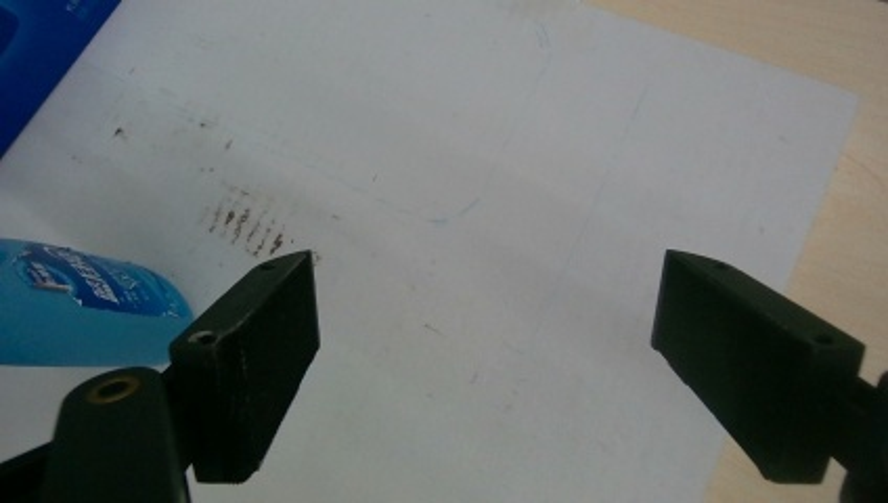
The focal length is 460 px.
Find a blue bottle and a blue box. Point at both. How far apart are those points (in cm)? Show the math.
Blue bottle: pixel (74, 309), depth ≈ 23.4 cm
Blue box: pixel (42, 53), depth ≈ 37.4 cm
Difference in the image plane ≈ 23.8 cm
Depth difference = 37.4 − 23.4 = 14.0 cm
Distance = √(difference in the image plane² + depth difference²) = √(23.8² + 14.0²) = 27.6 cm
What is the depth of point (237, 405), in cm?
6.9
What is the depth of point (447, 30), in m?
0.351
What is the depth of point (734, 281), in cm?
8.4
